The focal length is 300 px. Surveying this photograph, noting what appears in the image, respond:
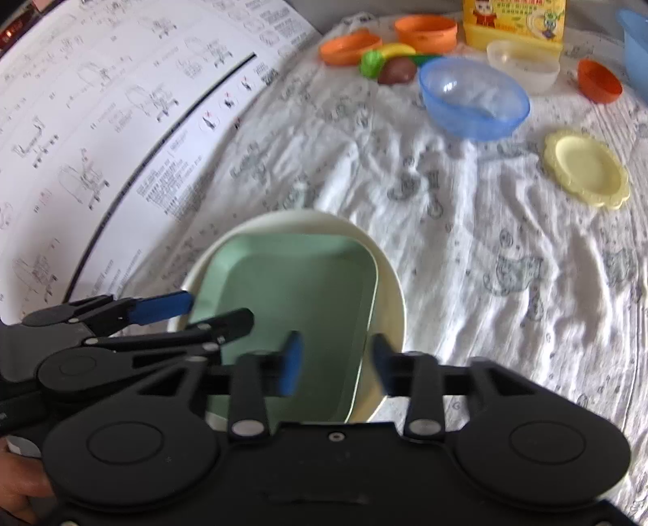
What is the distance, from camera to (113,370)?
3.68 inches

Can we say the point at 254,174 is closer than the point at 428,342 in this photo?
No

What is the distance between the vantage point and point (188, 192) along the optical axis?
1.164 feet

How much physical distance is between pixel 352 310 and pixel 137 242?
30.7cm

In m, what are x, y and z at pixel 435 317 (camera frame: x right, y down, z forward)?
(0.064, 0.033, 0.186)

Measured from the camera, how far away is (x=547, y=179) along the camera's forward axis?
0.669ft

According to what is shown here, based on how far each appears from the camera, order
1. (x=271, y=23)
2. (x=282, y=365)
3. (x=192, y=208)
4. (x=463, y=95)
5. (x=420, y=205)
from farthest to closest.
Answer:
(x=271, y=23)
(x=192, y=208)
(x=463, y=95)
(x=420, y=205)
(x=282, y=365)

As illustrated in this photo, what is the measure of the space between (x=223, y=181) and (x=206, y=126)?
131 millimetres

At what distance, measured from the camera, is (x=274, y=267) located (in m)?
0.196

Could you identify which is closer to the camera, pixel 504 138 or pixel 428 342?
pixel 428 342

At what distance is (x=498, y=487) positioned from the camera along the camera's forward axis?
0.116 ft

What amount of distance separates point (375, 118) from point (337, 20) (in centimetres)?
42.1

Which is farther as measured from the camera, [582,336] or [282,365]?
[582,336]

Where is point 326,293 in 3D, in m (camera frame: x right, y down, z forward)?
(-0.005, 0.015, 0.174)

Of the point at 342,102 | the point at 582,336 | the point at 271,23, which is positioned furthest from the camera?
the point at 271,23

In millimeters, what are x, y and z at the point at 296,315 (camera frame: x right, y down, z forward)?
(-23, 28, 174)

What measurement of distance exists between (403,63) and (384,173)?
0.171 meters

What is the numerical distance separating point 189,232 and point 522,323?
32.1 centimetres

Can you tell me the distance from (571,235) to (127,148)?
1.627ft

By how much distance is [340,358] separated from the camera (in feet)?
0.500

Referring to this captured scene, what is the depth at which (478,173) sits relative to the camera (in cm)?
22.3

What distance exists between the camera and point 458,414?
0.142 m

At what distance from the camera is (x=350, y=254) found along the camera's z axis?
0.590 ft
